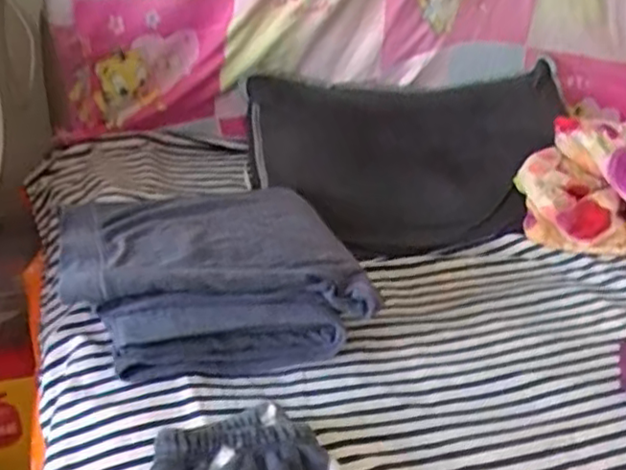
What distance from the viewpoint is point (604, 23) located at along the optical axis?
1.30 m

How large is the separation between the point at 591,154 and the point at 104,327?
30.06 inches

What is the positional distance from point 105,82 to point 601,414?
2.740ft

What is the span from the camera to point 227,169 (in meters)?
1.15

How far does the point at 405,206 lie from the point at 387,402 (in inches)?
16.66

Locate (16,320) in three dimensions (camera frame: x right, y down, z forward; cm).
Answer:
(-40.0, 11.6, 93.8)

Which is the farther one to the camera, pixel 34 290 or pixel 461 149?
pixel 461 149

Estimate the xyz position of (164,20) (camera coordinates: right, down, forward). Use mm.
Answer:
(-232, -335, 1077)

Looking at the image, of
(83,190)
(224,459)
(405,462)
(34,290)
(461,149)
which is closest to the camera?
(224,459)

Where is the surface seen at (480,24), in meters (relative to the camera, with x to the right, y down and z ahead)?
(0.308, -0.386, 1.239)

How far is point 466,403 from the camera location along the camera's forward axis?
0.77m

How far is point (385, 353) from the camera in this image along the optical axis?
0.81m

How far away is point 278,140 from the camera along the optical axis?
1.15 meters

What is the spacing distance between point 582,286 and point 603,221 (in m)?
0.12

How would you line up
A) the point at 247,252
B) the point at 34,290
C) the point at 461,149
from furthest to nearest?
1. the point at 461,149
2. the point at 34,290
3. the point at 247,252

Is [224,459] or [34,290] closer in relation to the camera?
[224,459]

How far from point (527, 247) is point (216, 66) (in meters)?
0.58

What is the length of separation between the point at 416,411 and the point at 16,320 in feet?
1.82

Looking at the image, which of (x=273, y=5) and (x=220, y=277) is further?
(x=273, y=5)

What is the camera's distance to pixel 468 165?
3.641 ft

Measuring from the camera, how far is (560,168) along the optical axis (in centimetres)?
107.3

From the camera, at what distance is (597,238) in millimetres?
1021

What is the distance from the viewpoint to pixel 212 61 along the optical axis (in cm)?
111.0
